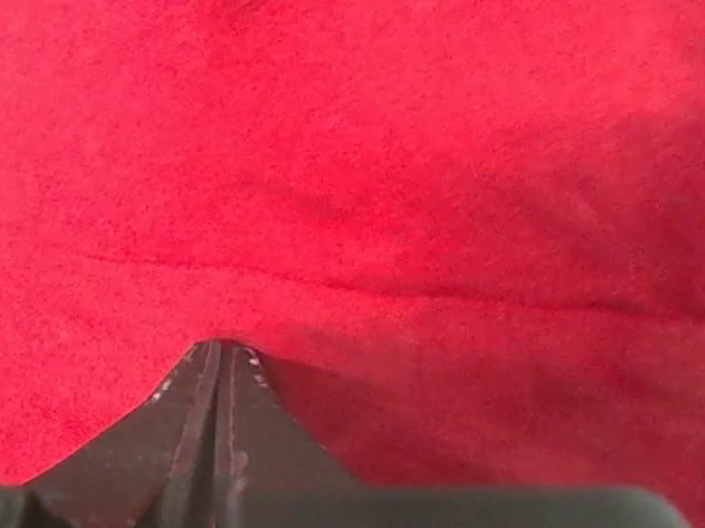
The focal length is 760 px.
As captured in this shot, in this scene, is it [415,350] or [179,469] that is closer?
[179,469]

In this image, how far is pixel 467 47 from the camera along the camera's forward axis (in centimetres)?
12.2

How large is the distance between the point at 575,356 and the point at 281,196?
0.182 ft

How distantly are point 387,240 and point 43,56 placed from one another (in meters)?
0.07

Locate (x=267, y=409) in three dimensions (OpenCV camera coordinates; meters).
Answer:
(-0.012, 0.021, 0.107)

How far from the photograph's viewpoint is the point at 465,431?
0.434 ft

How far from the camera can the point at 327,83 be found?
0.13 meters

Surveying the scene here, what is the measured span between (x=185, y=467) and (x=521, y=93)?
0.08 m

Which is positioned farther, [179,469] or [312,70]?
[312,70]

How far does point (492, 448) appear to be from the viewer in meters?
0.13

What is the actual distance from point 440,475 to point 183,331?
55 mm

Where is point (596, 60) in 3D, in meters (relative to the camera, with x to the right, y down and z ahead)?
(0.036, -0.030, 0.117)

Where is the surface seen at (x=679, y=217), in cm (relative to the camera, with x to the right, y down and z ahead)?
(4.7, -0.7, 11.6)

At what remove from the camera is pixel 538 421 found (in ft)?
0.42

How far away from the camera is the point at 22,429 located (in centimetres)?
15.4

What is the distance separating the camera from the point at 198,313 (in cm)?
14.2

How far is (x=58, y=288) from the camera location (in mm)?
151

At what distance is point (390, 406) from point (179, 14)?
78mm

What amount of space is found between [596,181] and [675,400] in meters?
0.04

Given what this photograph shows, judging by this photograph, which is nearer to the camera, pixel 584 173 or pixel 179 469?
pixel 179 469

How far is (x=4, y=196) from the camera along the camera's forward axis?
149 millimetres
